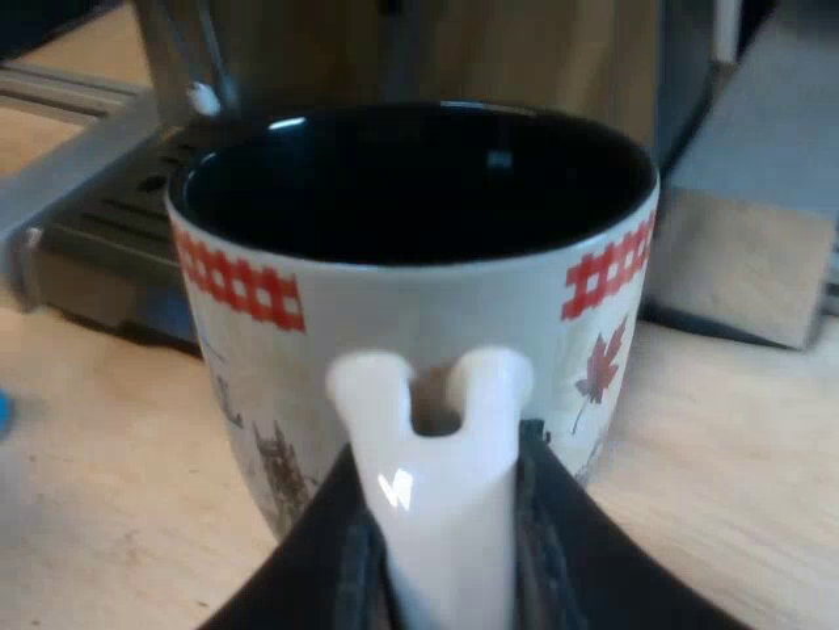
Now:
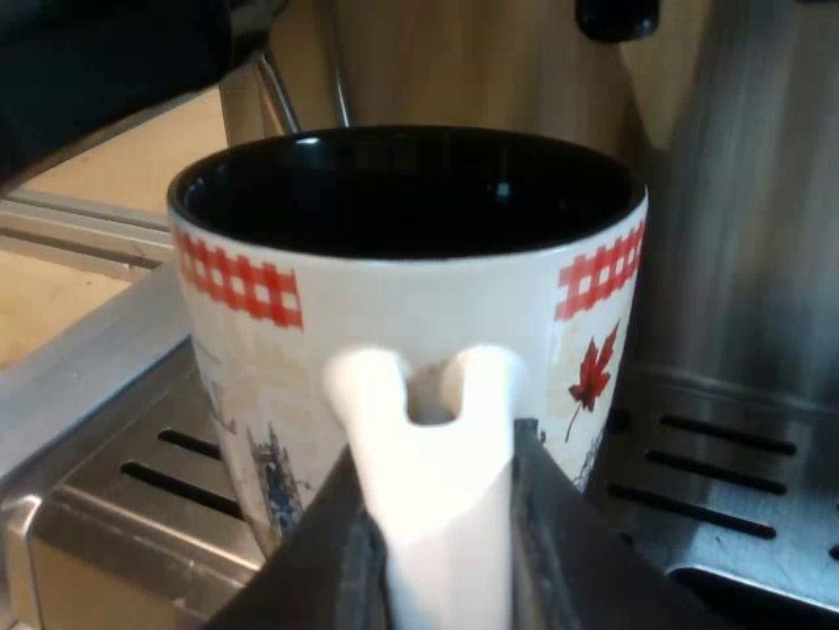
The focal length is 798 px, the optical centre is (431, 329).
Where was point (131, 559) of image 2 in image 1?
[102, 264]
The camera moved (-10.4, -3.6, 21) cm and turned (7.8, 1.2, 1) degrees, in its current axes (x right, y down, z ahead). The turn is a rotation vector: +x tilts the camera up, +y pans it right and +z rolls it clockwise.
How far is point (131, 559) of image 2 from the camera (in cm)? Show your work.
Match in image 1: (102, 264)
Lens distortion: small
Without the rotation = (102, 264) rotated by (-7.8, -1.2, -1) degrees = (83, 379)
Disparity in y = 379 - 559 = -180 px
Pixels from centre = 379 - 329 = 50 px
Depth = (focal length * move down - pixels from centre * move ahead) / disparity = (798 * (-3.6) - 50 * 21) / (-180) = (-2872.8 - 1050) / (-180) = -3922.8 / (-180) = 21.8 cm
